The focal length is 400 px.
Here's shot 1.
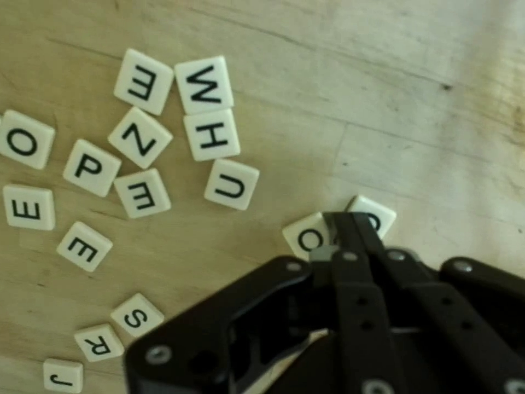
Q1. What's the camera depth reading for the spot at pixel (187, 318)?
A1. around 97 mm

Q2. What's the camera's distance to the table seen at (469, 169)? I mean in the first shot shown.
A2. around 162 mm

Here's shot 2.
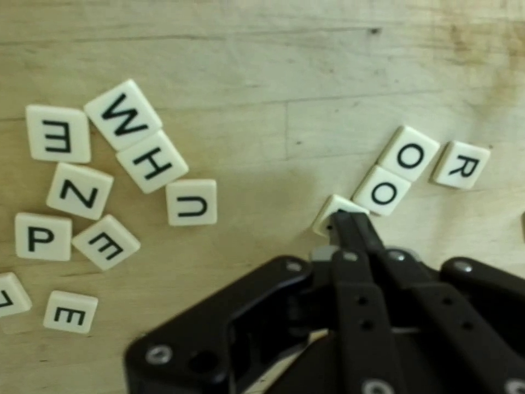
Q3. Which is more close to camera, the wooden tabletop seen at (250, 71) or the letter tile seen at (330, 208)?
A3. the wooden tabletop

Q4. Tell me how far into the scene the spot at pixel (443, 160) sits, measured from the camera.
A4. around 167 mm

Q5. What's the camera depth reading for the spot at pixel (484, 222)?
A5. around 187 mm

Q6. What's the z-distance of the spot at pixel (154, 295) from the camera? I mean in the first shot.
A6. around 194 mm

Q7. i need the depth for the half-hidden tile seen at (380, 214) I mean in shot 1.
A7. around 171 mm

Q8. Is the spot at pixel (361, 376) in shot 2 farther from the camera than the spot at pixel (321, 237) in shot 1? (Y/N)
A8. N

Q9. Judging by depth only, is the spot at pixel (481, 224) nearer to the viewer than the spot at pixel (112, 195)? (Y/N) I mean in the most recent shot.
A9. N

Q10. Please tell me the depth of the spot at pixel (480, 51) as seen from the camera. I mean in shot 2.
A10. around 148 mm

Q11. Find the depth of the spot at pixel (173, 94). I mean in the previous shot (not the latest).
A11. around 155 mm

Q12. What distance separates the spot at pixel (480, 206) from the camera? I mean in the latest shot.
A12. around 182 mm

